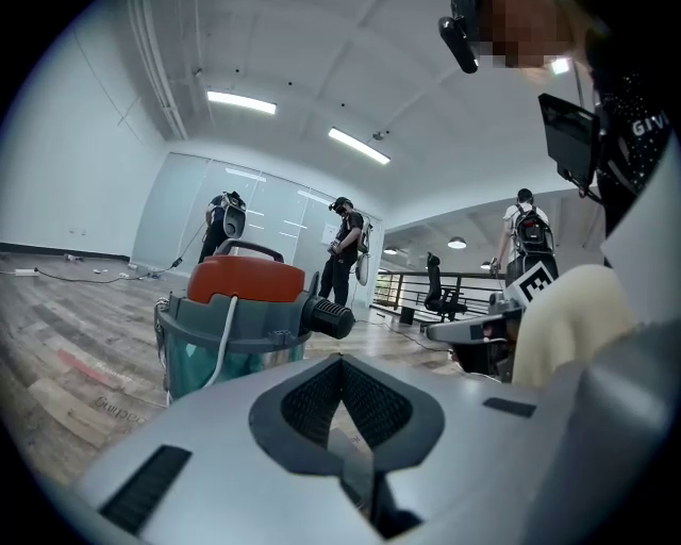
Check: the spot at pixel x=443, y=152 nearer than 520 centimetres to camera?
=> Yes.
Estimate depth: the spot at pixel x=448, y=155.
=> 270 centimetres.
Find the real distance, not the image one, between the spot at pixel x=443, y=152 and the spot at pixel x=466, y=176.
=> 102 centimetres.
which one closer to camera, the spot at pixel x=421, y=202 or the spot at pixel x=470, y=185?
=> The spot at pixel x=470, y=185.
